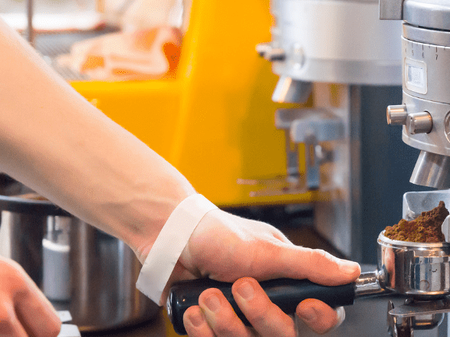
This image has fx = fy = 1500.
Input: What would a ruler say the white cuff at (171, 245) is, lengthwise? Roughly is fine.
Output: 4 inches
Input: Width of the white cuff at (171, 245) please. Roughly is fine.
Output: 1 inch
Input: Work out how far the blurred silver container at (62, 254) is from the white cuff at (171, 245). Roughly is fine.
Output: 9 inches
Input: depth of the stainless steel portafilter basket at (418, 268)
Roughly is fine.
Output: 44 inches
